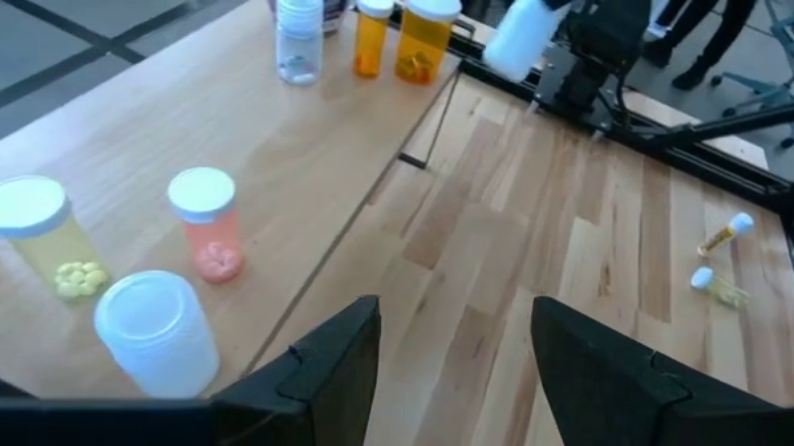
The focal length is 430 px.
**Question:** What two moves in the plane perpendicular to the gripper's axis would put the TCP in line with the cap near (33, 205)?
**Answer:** Left by 158 mm, up by 14 mm.

